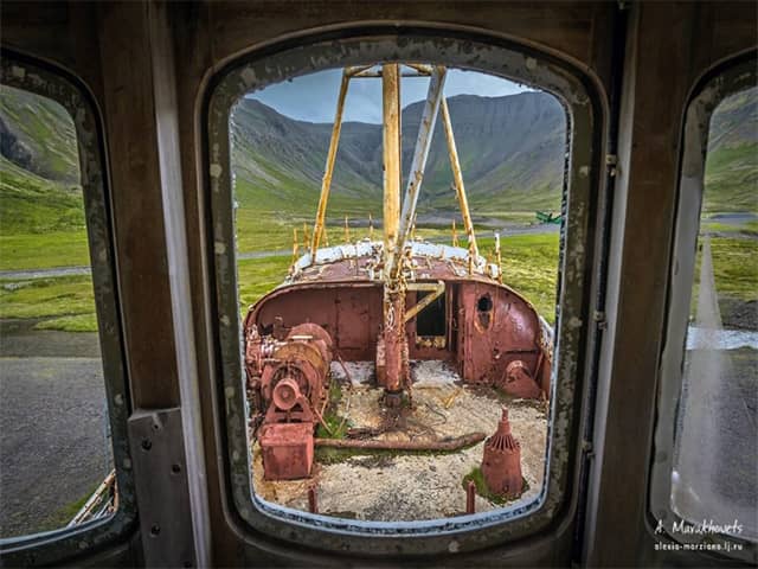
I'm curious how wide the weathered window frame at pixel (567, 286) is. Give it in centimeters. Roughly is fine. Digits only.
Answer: 51
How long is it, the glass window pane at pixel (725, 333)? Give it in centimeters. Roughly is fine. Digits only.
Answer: 64
